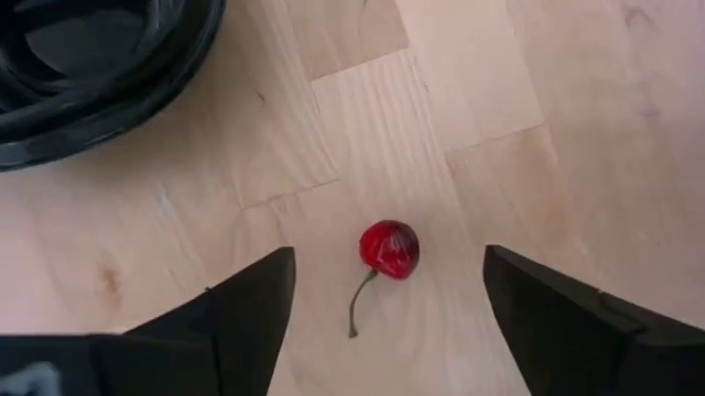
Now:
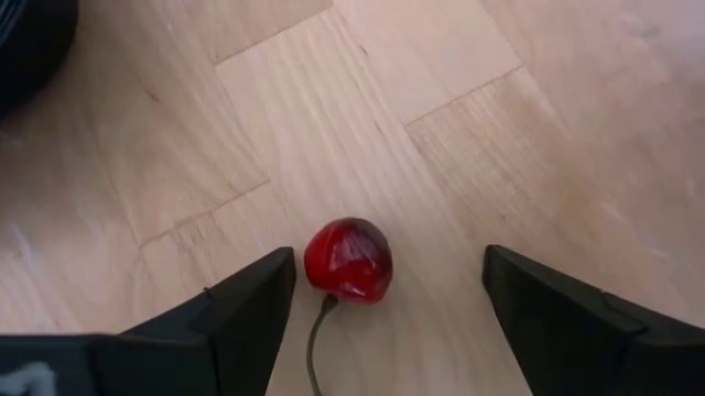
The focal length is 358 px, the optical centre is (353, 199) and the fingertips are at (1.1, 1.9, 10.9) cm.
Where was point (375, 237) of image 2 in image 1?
[411, 236]
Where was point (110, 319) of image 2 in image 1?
[218, 255]
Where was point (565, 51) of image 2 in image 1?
[580, 118]
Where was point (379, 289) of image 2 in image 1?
[407, 272]
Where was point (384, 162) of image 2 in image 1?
[425, 178]
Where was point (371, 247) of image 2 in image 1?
[407, 244]
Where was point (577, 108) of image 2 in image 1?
[576, 163]
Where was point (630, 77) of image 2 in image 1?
[624, 147]
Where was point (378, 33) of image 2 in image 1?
[440, 76]
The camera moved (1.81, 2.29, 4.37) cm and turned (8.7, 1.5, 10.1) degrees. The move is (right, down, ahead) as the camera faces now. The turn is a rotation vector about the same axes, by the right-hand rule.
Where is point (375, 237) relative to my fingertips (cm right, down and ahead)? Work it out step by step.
In image 1: (411, 236)
Lens distortion: small
With the camera's turn undone = (411, 236) rotated by (-8.7, -1.5, -10.1) degrees = (413, 281)
Shift in y = 281 - 237 = 44 px
Pixels from centre = 281 - 199 = 82 px
Depth = (focal length * move down - pixels from centre * move ahead) / shift = (358 * 2.29 - 82 * 4.37) / 44 = (819.82 - 358.34) / 44 = 461.48 / 44 = 10.5 cm
Right of the camera = (x - centre x) * depth / focal length = (375 - 353) * 10.5 / 358 = 0.6 cm
Down from the camera = (y - centre y) * depth / focal length = (237 - 199) * 10.5 / 358 = 1.1 cm
Offset = (right, down, depth) - fingertips = (0.6, 1.1, 10.5) - (1.1, 1.9, 10.9) = (-0.5, -0.8, -0.4) cm
Would the fingertips close on that exact spot? yes
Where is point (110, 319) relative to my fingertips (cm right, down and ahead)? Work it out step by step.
In image 1: (218, 255)
Lens distortion: small
With the camera's turn undone = (218, 255) rotated by (-8.7, -1.5, -10.1) degrees = (219, 338)
Shift in x = 219 - 110 = 109 px
Pixels from centre = 219 - 353 = -134 px
Depth = (focal length * move right - pixels from centre * move ahead) / shift = (358 * 1.81 - (-134) * 4.37) / 109 = (647.98 - (-585.58)) / 109 = 1233.56 / 109 = 11.3 cm
Right of the camera ~ -7.8 cm
Down from the camera ~ 3.9 cm
Offset = (right, down, depth) - fingertips = (-7.8, 3.9, 11.3) - (1.1, 1.9, 10.9) = (-8.9, 2.0, 0.4) cm
Would the fingertips close on that exact spot? no
